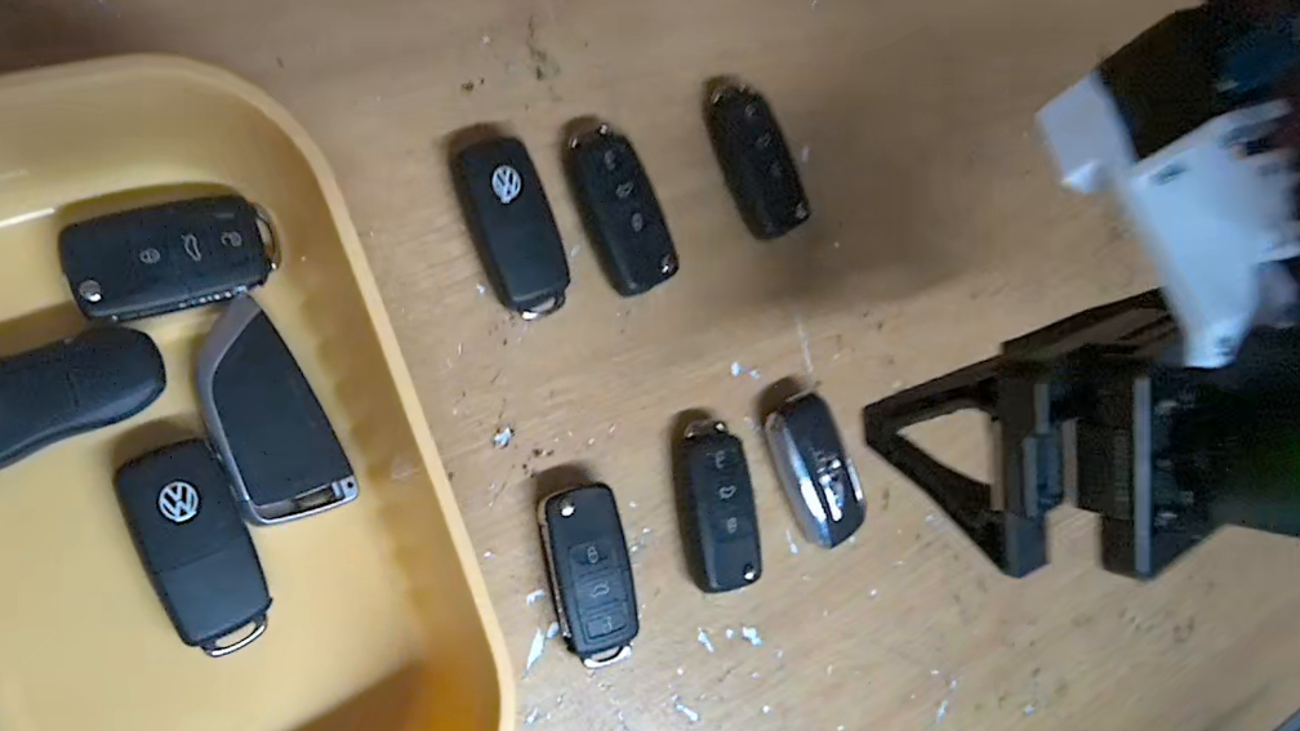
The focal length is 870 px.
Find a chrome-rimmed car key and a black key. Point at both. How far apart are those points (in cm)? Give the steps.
Chrome-rimmed car key: pixel (578, 515), depth ≈ 35.5 cm
Black key: pixel (613, 186), depth ≈ 37.5 cm
Gap across the image ≈ 13.2 cm
Depth gap = 37.5 - 35.5 = 2.0 cm
Straight-line distance = sqrt(gap across the image^2 + depth gap^2) = sqrt(13.2^2 + 2.0^2) = 13.4 cm
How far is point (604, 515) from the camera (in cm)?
35.9
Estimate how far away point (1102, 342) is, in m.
0.271
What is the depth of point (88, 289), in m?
0.288
